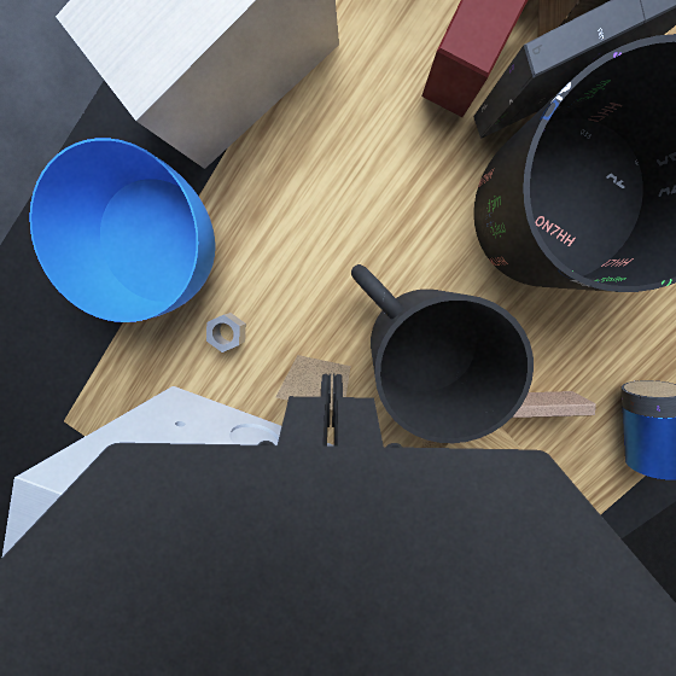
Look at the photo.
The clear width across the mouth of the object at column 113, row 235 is 109 millimeters.
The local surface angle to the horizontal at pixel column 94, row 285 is 76 degrees.
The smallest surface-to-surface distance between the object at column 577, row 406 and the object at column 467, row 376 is 26 millimeters.
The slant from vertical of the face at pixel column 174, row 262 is 90 degrees.
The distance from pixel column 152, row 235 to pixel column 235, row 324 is 93 millimeters.
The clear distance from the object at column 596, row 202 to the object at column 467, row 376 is 33 millimeters.
